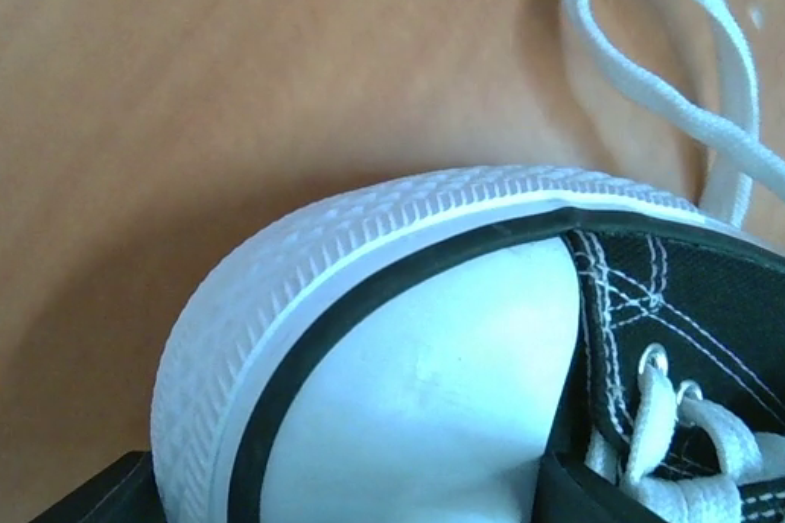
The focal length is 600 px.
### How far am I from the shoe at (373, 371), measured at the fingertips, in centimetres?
about 3.0cm

